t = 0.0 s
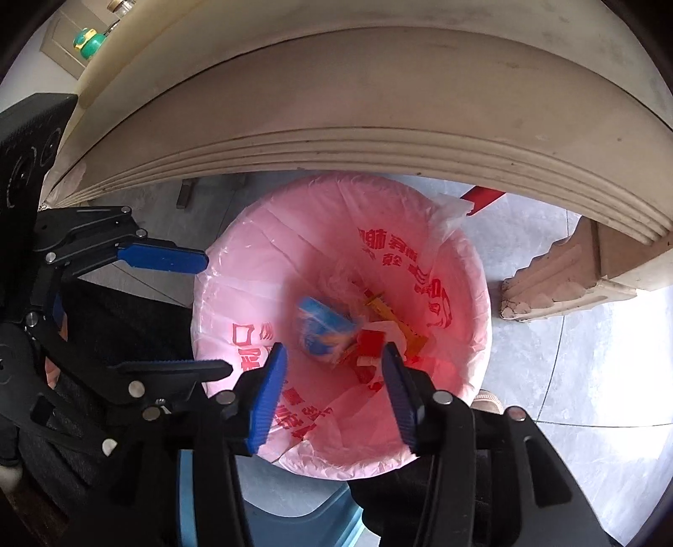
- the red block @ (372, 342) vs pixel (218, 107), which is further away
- the red block @ (372, 342)
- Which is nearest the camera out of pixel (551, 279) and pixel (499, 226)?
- pixel (551, 279)
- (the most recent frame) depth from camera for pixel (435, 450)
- around 61 mm
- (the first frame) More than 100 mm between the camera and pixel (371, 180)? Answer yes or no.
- yes
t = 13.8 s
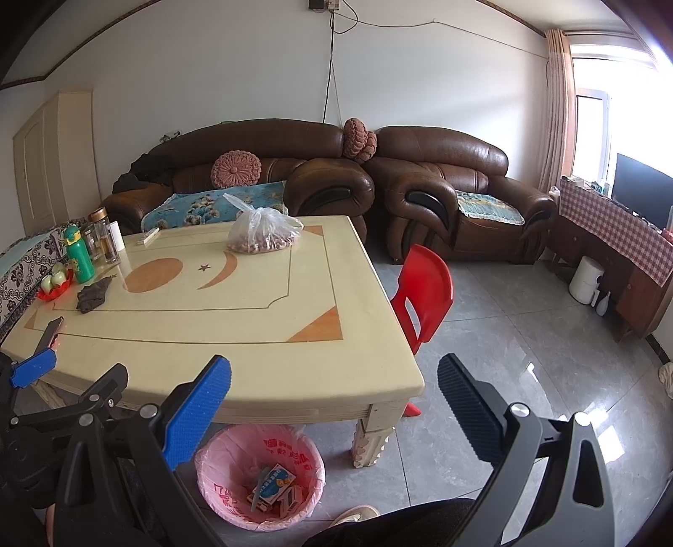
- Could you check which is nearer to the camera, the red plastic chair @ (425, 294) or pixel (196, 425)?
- pixel (196, 425)
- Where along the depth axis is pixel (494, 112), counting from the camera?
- around 1759 mm
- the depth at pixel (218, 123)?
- around 1718 mm
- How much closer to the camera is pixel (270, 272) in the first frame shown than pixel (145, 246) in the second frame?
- 494 mm
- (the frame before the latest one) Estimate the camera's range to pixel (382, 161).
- around 106 mm
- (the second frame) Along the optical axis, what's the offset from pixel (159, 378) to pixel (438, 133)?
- around 1422 mm
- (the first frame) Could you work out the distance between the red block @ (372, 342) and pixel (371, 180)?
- around 235 mm
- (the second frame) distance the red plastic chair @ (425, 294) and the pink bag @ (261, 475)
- around 657 mm
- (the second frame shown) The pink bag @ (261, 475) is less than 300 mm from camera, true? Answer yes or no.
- no
